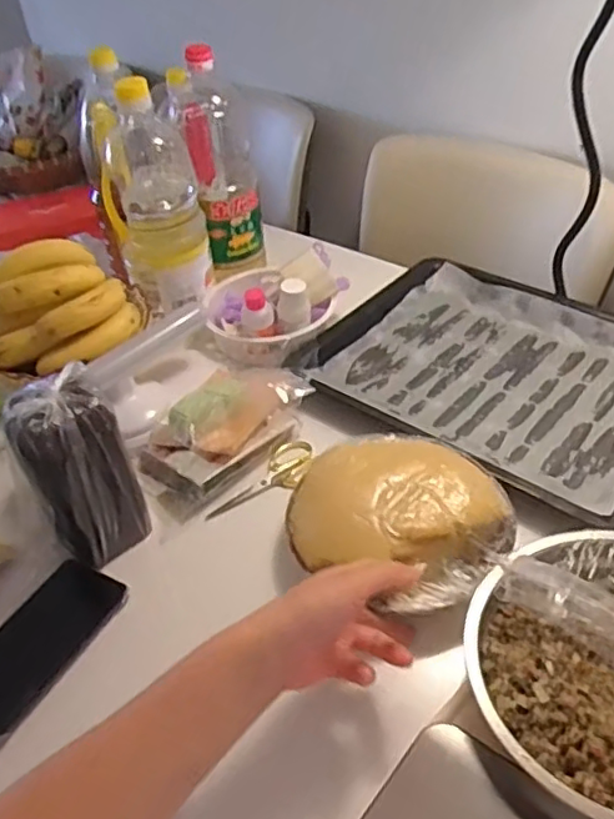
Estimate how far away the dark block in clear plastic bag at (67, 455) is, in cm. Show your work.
Edge pixels: (35, 382), (126, 553)
Actual size ~ 17.2 cm
Size in the image = sqrt((126 - 35)**2 + (553 - 382)**2) = 194 px
Focal length ~ 700 px
Depth = focal length * actual size / size in the image = 700 * 17.2 / 194 = 62.1 cm
